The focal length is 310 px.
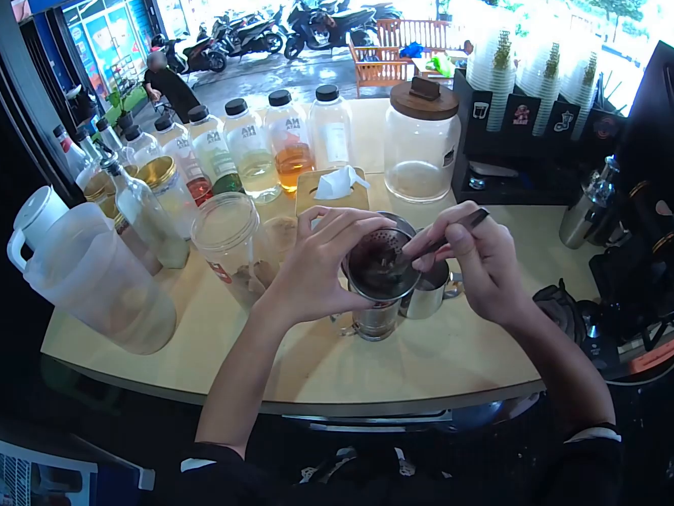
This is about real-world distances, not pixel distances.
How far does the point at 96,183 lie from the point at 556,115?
3.292 feet

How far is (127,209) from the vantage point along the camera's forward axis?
45.0cm

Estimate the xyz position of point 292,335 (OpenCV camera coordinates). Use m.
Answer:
(-0.070, 0.131, 0.476)

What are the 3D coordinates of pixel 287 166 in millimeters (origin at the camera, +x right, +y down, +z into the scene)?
(-106, -186, 645)

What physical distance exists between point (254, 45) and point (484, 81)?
6.306 m

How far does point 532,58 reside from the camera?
0.407 meters

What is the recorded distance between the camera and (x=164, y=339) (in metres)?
0.478

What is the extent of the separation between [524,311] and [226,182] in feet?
2.060

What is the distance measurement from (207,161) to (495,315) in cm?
62.6

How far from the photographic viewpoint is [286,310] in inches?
11.44

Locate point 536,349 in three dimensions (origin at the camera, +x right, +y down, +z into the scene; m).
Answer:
(0.188, 0.092, 0.238)

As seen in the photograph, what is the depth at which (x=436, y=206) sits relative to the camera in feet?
2.009

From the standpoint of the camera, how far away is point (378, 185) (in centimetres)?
66.0

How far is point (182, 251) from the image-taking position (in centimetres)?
57.5

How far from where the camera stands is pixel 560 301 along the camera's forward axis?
17.21 inches

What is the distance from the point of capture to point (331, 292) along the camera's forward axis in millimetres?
291
